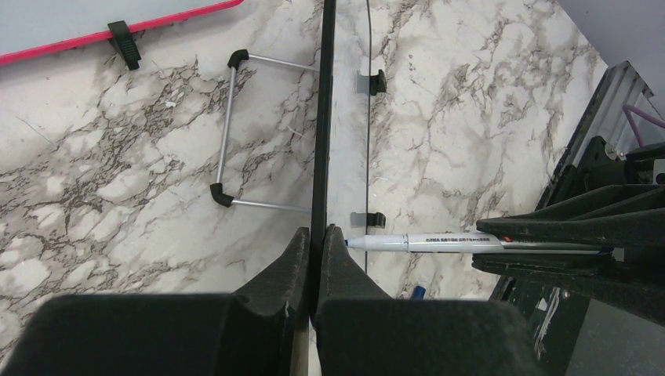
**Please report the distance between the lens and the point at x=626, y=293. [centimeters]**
12.6 centimeters.

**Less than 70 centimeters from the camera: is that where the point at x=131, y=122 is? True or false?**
True.

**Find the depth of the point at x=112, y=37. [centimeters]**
27.7 centimeters.

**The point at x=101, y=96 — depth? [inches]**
11.4 inches.

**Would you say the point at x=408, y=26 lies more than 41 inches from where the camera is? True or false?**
False.

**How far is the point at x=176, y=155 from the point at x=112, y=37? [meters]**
0.106 meters.

